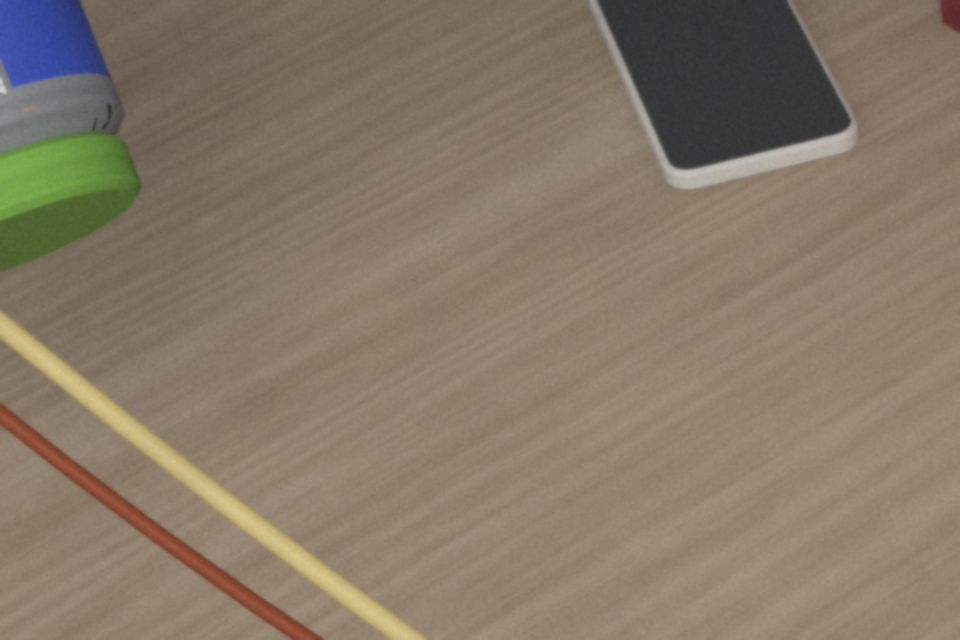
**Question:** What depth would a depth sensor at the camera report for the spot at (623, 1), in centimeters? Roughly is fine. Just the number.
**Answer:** 123

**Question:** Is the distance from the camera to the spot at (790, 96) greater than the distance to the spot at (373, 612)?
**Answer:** yep

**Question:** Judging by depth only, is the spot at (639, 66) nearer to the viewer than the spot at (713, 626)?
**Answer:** nope

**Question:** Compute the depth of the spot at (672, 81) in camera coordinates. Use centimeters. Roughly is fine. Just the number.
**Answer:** 119

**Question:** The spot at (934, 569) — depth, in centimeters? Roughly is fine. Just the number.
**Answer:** 97

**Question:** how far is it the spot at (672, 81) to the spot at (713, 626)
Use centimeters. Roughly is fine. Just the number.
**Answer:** 28

